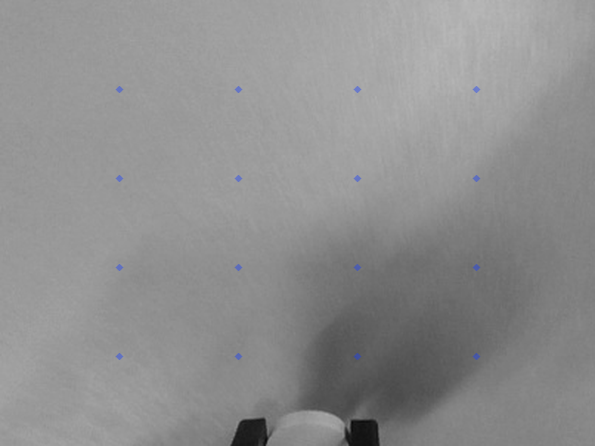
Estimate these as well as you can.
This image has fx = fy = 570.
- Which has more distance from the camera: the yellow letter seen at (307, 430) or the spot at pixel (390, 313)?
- the spot at pixel (390, 313)
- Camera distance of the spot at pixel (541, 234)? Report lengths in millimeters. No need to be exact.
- 170 millimetres
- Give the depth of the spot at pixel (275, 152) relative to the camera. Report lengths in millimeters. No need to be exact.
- 181 millimetres
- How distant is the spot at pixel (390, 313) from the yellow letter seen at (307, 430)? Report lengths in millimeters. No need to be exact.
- 48 millimetres
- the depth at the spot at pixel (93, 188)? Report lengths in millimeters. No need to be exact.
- 190 millimetres
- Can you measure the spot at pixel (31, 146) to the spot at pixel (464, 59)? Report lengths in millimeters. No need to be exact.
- 140 millimetres
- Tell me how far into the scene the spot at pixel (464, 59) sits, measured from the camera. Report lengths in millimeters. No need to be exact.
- 172 millimetres
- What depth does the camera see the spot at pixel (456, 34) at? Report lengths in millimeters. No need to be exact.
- 172 millimetres
